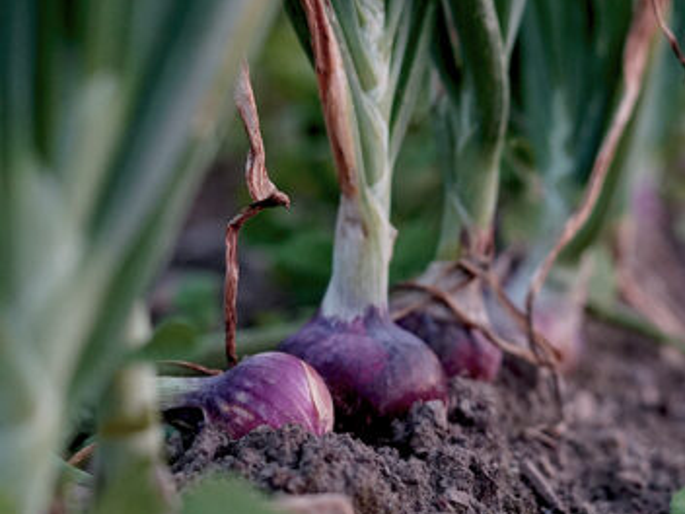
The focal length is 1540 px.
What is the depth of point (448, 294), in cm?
68.5
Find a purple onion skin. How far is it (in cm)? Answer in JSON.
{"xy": [370, 367], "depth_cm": 60.3}
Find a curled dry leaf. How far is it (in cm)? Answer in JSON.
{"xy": [612, 135], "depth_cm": 72.8}
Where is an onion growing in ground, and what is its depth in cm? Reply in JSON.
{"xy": [360, 236], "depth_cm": 62.8}
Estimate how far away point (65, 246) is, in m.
0.432
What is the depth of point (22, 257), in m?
0.430
